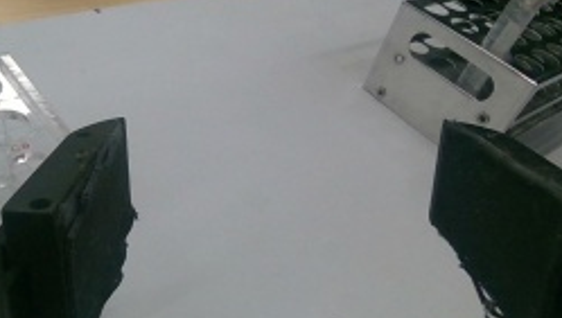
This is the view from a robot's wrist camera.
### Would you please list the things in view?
Gripper jaws, metal rack, clear tube, clear plastic object, white surface

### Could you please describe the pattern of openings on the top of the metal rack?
Rows of round holes

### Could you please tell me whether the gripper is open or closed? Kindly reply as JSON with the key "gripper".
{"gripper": "open"}

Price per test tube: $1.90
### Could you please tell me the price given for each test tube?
The price given is $1.90 per test tube.

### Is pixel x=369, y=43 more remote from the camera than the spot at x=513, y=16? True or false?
True

